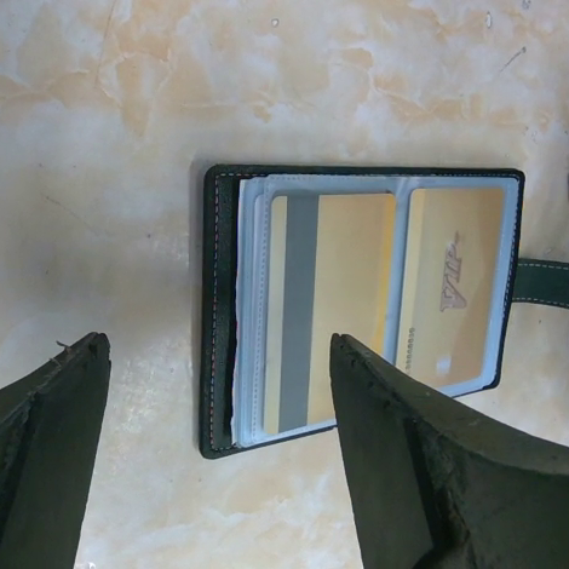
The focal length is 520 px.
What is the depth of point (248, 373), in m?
0.180
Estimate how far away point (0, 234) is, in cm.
14.8
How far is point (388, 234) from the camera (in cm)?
19.4
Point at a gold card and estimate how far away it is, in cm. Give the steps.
Pixel: (332, 230)
Edges: (324, 420), (333, 195)
Size in pixels = sqrt((333 - 324)**2 + (420 - 195)**2) = 225 px
Actual size ~ 8.4 cm
Distance from the camera = focal length * actual size / size in pixels = 520 * 8.4 / 225 = 19.4 cm
